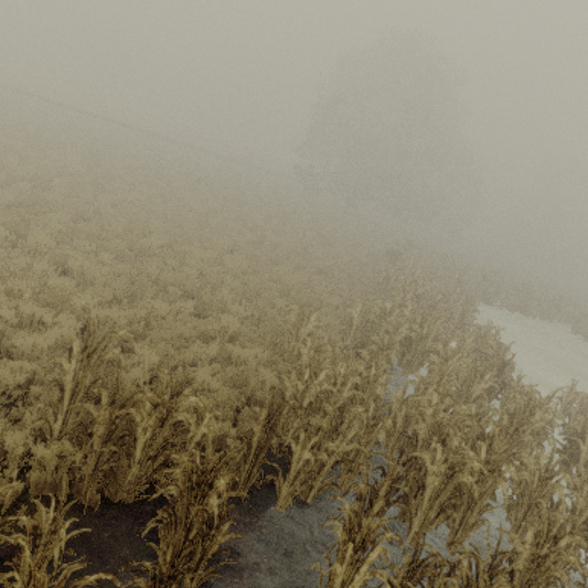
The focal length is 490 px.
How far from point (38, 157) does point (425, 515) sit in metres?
20.8

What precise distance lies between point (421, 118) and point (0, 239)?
33.4 m

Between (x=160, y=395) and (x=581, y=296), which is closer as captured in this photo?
(x=160, y=395)

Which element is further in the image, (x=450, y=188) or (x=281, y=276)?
(x=450, y=188)

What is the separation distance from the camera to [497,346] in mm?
14843

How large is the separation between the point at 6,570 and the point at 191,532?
177 centimetres

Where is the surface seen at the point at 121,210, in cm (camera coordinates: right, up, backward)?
(-612, 309, -1790)

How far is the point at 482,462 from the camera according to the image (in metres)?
7.66

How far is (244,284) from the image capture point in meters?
16.5

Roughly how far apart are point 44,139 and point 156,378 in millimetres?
22751

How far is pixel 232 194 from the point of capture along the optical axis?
32462 mm

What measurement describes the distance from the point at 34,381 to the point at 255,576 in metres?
4.30

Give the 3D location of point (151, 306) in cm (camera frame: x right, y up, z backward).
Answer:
(-307, -19, -1124)

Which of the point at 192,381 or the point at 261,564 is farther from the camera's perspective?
the point at 192,381

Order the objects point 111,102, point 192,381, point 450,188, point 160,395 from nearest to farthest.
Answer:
point 160,395, point 192,381, point 450,188, point 111,102

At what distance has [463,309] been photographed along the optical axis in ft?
61.0

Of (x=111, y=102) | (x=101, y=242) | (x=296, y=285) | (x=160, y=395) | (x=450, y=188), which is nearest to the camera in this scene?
(x=160, y=395)

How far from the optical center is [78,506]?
21.6 ft
